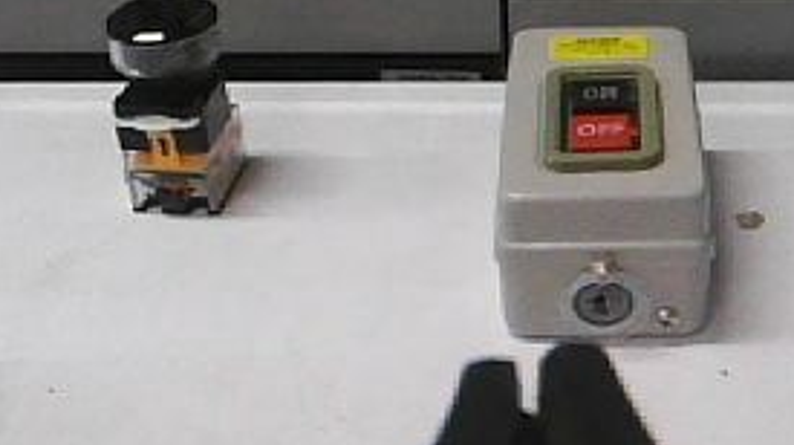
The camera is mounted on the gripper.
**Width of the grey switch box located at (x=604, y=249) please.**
2.2in

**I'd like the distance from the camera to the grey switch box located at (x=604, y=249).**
14.9in

